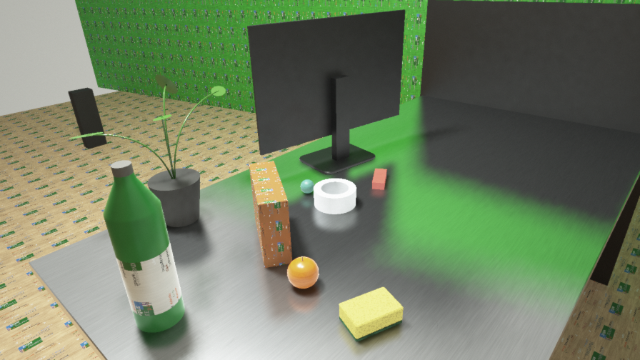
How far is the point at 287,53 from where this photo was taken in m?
1.153

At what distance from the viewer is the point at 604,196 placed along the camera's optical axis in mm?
1139

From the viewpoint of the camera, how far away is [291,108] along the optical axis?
4.018 ft

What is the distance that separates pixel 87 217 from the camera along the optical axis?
2.460 meters

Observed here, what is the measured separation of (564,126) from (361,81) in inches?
34.85

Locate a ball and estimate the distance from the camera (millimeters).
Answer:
[307, 186], 1176 millimeters

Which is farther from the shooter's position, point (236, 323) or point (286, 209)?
point (286, 209)

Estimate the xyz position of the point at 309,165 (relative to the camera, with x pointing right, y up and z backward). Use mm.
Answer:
(-34, 48, -1360)

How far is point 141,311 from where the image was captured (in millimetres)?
724

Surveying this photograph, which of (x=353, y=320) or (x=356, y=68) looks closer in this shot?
(x=353, y=320)

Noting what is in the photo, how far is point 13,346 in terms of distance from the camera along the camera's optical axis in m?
1.605

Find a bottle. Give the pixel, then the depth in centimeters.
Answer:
[143,251], 67.3 centimeters

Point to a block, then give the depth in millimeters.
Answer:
(379, 178), 1224 millimeters

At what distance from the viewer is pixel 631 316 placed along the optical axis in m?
1.654

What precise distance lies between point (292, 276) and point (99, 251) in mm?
487

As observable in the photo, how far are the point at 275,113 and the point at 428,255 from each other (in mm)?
581

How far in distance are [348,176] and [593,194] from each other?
2.237 feet

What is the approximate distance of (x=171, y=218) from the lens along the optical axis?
1043mm

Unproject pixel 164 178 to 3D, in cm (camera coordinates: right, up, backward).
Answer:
(-39.2, 0.4, -105.2)

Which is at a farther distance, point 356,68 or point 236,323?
point 356,68
